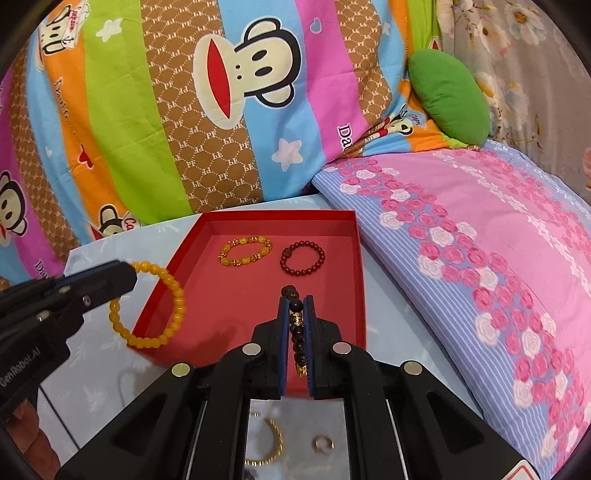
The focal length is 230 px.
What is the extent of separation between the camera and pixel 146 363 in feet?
0.700

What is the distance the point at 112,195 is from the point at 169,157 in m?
0.163

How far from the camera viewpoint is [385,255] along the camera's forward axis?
0.891 feet

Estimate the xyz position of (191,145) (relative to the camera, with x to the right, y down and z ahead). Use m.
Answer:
(-0.179, -0.176, 0.333)

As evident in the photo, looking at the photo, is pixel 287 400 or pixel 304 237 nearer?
pixel 287 400

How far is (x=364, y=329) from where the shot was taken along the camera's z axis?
185 mm

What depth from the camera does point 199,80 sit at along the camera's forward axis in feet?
0.907

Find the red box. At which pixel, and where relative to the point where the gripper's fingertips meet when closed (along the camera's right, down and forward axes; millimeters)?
(332,295), offset (43, 21, 141)

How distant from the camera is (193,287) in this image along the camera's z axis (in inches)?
11.74

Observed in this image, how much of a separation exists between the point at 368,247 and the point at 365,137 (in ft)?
0.920

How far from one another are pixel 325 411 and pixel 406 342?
11.2 centimetres

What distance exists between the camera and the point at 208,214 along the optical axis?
350 mm

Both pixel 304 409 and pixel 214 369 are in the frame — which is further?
pixel 304 409

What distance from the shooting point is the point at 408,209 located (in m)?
0.317

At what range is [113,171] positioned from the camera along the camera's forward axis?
1.021ft

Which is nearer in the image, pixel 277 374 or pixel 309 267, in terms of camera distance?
pixel 277 374

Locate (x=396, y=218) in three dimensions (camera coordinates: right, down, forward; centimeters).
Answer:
(14.3, -4.3, 30.7)

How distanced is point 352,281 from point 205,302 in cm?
19.1
